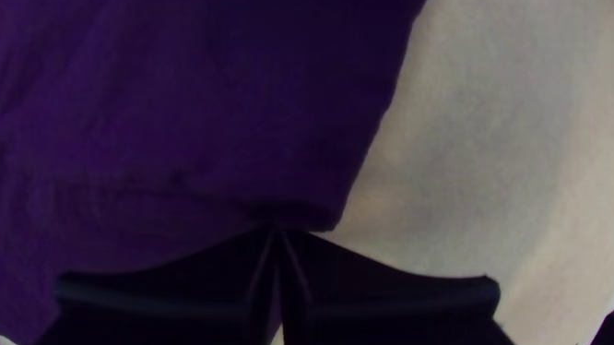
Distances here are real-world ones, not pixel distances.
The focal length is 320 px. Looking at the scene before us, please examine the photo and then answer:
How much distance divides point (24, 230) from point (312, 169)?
136mm

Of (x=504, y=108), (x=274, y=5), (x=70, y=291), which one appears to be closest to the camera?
(x=70, y=291)

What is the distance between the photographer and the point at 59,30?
7.7cm

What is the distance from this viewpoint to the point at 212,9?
8.4 centimetres

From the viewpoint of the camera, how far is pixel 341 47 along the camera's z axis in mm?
92

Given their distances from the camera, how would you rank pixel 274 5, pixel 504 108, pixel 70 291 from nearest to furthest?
pixel 70 291, pixel 274 5, pixel 504 108

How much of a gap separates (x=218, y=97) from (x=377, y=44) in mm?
53

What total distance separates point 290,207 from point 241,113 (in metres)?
0.04

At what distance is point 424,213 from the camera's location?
11.9cm

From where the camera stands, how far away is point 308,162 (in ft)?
0.34

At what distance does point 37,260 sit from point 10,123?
0.07 m

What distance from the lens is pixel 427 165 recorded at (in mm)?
112

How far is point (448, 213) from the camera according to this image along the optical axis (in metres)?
0.12

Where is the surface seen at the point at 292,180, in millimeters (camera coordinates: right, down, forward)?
(-5, 3, 106)

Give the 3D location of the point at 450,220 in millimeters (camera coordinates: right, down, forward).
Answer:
(60, 20, 121)

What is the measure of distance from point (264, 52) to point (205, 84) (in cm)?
2.1

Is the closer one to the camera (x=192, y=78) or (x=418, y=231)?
(x=192, y=78)

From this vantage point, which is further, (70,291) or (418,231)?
(418,231)

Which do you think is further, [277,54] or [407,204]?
[407,204]

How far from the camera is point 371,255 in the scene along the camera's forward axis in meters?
0.12

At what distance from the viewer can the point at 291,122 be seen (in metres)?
0.10

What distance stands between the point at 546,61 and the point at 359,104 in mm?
93

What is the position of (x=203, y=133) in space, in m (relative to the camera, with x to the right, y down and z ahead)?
(-0.033, -0.012, 0.097)
